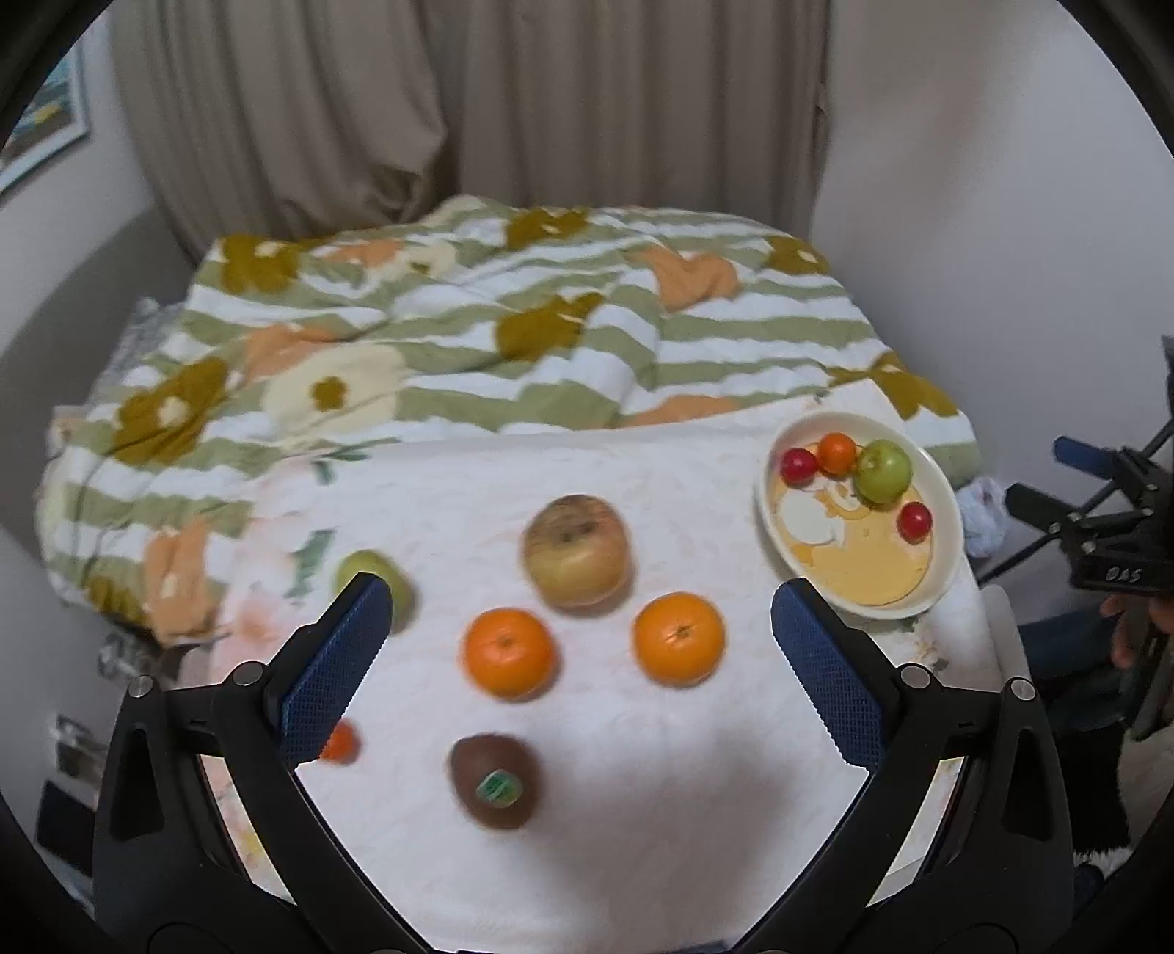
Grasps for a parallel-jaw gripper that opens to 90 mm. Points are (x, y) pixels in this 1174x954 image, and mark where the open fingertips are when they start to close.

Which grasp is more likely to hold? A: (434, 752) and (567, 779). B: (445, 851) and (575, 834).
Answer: A

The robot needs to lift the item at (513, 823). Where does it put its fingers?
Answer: [[446, 788], [556, 771]]

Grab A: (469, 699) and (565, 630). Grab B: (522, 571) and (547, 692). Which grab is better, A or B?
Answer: A

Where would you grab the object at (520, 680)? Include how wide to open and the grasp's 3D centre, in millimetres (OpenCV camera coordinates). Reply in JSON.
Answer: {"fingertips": [[456, 649], [574, 661]], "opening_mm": 77, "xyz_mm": [-45, 131, 264]}

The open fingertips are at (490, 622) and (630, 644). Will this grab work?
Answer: No

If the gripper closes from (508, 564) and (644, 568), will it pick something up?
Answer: Yes

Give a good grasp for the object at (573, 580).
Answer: [[509, 560], [643, 550]]

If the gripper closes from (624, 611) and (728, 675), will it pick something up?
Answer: Yes

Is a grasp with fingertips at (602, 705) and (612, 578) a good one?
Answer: No

